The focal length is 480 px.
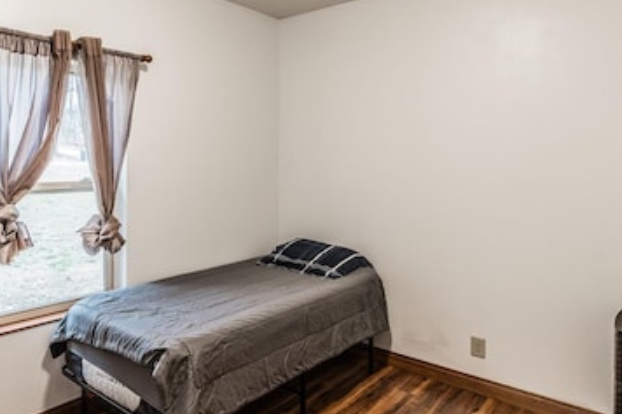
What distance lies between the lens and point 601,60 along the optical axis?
2.75 meters

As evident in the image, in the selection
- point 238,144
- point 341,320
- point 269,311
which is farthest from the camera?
point 238,144

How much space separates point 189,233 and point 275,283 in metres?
0.69

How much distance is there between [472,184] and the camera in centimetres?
319

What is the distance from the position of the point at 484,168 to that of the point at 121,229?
7.35ft

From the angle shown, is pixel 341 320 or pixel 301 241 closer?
pixel 341 320

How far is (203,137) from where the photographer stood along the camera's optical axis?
128 inches

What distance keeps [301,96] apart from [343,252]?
1.30 meters

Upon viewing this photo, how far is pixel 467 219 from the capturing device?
3225 millimetres

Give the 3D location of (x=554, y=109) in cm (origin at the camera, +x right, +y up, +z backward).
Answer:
(131, 56, -290)

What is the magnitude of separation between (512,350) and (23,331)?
2.74m

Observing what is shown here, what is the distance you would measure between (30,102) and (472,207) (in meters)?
2.63

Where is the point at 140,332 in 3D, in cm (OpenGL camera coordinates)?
(-78, -56, -210)

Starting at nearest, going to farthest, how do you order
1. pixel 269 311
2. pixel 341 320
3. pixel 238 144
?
pixel 269 311 → pixel 341 320 → pixel 238 144

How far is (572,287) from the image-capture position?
294 cm

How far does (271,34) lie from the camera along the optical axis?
3.85 meters

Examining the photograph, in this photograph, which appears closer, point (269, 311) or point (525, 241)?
point (269, 311)

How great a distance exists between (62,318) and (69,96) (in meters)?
1.20

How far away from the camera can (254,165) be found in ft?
12.4

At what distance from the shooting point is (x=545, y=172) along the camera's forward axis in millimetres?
2950

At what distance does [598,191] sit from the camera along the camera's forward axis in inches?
111

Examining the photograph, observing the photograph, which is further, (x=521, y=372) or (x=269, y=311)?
(x=521, y=372)

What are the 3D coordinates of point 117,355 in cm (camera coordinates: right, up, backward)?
(-88, -67, -210)
